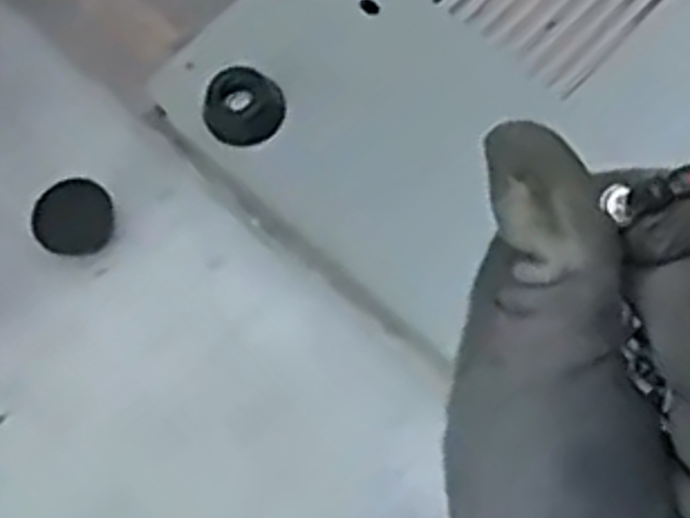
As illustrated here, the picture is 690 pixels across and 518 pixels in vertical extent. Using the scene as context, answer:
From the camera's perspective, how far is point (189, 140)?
16.94 inches

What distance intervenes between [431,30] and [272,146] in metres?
0.066

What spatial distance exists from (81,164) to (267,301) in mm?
79

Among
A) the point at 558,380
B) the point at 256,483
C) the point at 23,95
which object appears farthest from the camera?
the point at 23,95

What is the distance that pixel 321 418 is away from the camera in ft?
1.337

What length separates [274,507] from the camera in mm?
401

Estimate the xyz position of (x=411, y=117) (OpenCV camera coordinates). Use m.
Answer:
(0.022, -0.046, 0.424)

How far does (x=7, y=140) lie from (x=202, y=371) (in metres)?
0.106

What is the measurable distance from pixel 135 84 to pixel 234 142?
0.052 metres

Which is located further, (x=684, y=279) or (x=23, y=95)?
(x=23, y=95)

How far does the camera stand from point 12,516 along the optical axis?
41.1 centimetres

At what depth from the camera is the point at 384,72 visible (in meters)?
0.429

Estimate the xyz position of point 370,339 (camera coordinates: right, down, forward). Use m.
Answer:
(0.008, 0.025, 0.410)

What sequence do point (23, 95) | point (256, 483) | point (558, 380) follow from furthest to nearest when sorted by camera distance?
point (23, 95) → point (256, 483) → point (558, 380)

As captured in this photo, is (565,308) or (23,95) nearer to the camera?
(565,308)

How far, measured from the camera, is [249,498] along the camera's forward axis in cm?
40.3

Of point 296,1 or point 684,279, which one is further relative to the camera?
point 296,1

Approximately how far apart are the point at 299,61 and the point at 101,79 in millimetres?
70

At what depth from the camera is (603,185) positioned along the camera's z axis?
0.935 ft

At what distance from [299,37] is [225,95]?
3.3 centimetres

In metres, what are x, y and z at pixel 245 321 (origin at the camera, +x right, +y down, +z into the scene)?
(-0.030, 0.019, 0.422)

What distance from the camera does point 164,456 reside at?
412 millimetres

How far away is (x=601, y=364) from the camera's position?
0.903ft
